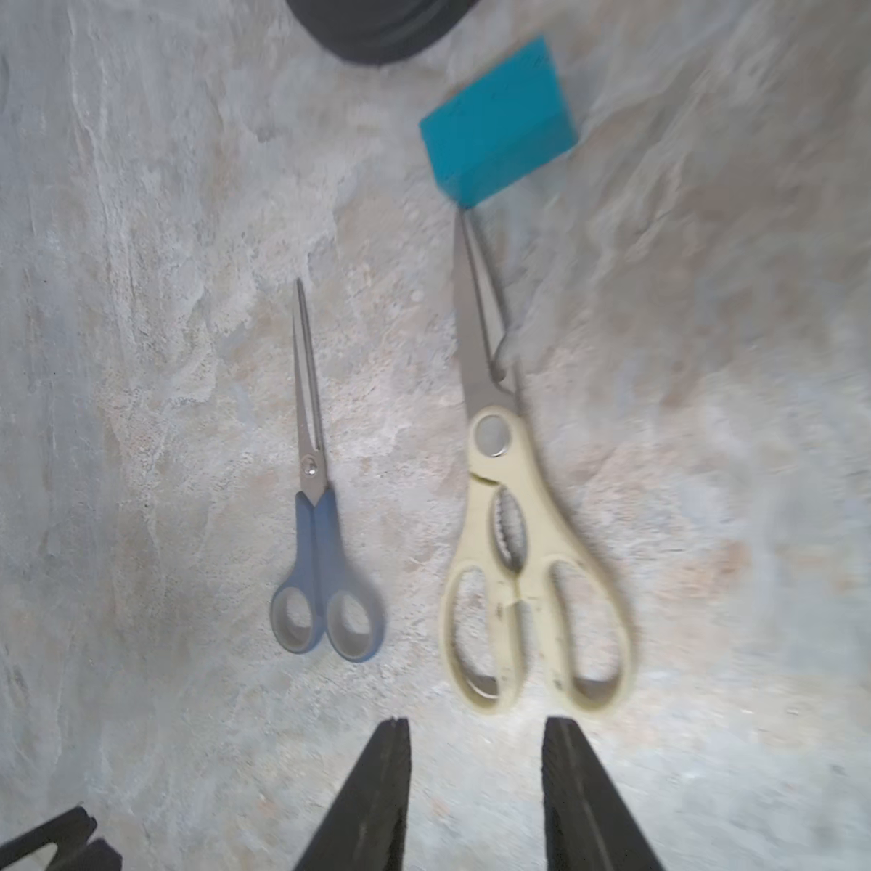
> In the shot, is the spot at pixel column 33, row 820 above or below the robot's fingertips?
Below.
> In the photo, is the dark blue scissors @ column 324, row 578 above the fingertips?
Yes.
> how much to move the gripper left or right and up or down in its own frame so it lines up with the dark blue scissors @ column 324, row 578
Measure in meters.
0.083 m to the left; 0.082 m down.
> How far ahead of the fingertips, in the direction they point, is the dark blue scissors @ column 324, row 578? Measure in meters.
Approximately 0.138 m.
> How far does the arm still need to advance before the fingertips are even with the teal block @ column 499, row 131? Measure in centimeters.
Roughly 13.7 cm.
